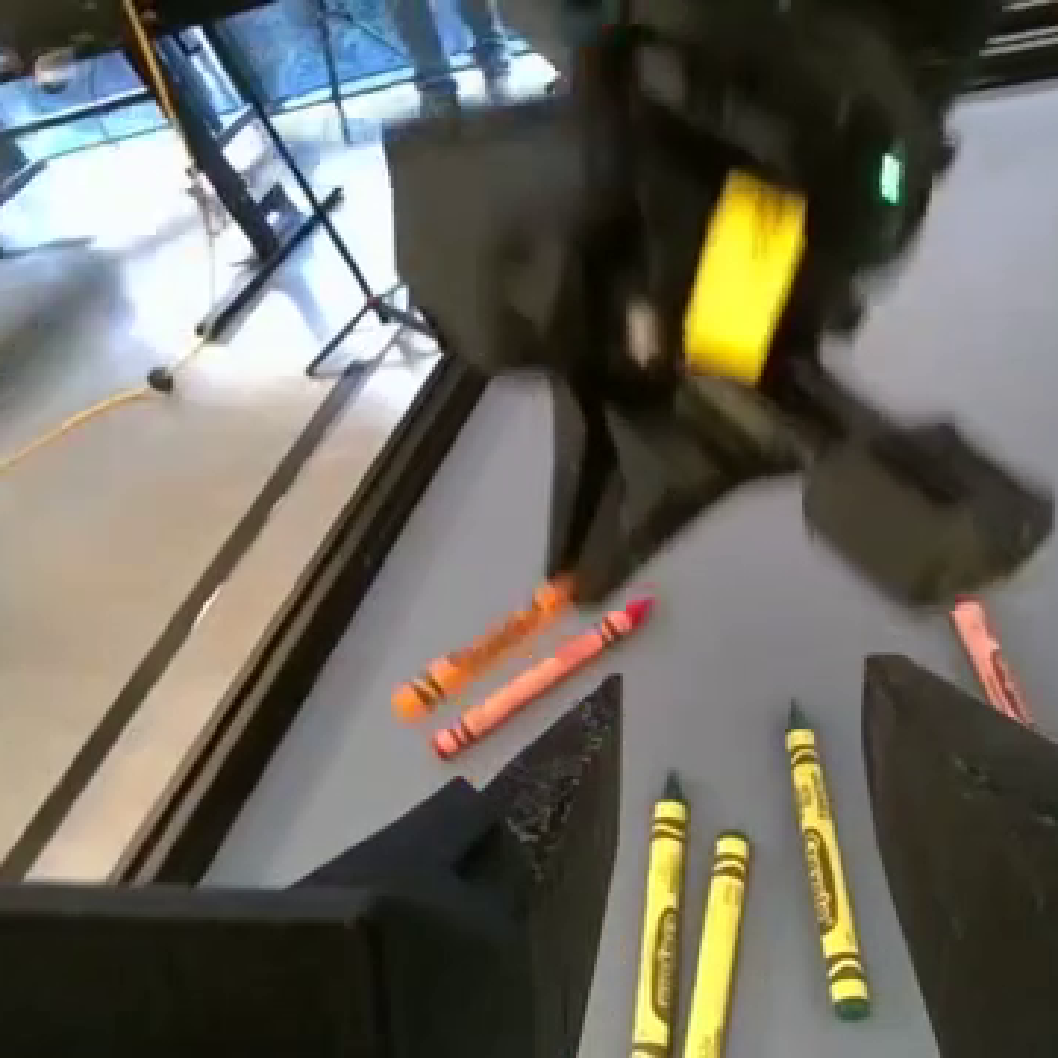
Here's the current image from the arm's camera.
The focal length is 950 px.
Does the orange crayon at (551, 671) miss out on being the more distant of it and the yellow tag at (753, 236) from the lens?
Answer:
No.
Counting items across the picture from one side, which side, right or left, should you count from for the yellow crayon at (721, 965) to be counted before the orange crayon at (551, 671)?
Answer:
Right.
To shift a zoomed-in viewing window from the yellow crayon at (721, 965) over to the orange crayon at (551, 671), would the window move right or left?
Answer:
Left.
With only the camera's flash lighting them and equally reflective surfaces, which should I tell someone will look dimmer, the orange crayon at (551, 671) or the yellow tag at (753, 236)?
Answer:
The orange crayon.
If the items were listed from top to bottom as they appear in the image, would the yellow crayon at (721, 965) come before the orange crayon at (551, 671)?
Answer:
No.
